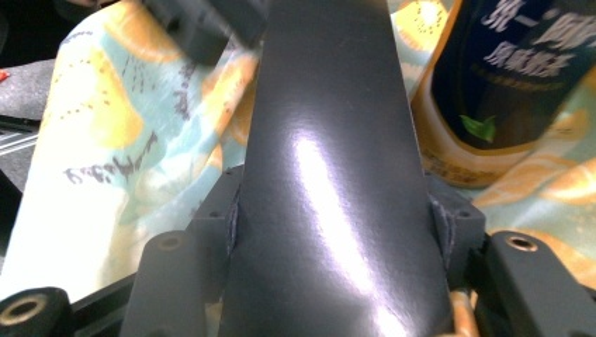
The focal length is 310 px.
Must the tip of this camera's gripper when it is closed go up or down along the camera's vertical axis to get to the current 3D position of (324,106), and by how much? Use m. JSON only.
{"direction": "up", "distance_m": 0.025}

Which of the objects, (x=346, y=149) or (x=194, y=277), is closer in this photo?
(x=194, y=277)

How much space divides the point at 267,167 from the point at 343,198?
0.84 inches

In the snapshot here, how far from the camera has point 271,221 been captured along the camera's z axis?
0.239ft

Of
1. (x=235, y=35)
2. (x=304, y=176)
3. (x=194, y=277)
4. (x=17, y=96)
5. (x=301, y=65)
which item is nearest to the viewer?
(x=194, y=277)

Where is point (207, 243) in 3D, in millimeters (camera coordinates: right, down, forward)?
(-20, 17, 68)

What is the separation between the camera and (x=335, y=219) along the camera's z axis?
7.2 cm

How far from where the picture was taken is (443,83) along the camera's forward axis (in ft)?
0.402

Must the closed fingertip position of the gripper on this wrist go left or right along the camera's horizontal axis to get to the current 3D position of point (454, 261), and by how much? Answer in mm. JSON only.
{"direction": "right", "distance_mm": 27}

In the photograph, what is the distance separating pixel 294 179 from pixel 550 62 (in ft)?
0.283

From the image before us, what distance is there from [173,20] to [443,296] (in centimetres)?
13.4

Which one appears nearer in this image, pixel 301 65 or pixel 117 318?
pixel 117 318

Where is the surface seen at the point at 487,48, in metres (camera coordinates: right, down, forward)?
(0.063, -0.040, 0.100)

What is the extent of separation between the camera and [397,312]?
0.199ft

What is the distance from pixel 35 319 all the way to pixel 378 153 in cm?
7.9

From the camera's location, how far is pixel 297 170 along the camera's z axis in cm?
7.9

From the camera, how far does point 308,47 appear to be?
111 millimetres

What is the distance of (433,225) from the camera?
73 millimetres

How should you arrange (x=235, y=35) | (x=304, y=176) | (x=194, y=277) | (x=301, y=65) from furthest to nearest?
(x=235, y=35), (x=301, y=65), (x=304, y=176), (x=194, y=277)

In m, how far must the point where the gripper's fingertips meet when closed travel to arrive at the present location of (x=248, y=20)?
0.090

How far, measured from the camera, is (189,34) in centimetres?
12.4

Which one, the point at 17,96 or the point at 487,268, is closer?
the point at 487,268

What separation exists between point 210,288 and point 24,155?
1336 mm

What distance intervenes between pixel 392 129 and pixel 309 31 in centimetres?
5.7

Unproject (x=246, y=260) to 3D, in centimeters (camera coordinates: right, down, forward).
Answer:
(-1.1, 2.1, 6.8)

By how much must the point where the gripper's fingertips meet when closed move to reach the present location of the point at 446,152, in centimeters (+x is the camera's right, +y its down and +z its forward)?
(5.9, -1.4, 2.6)

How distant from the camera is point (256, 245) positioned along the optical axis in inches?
2.75
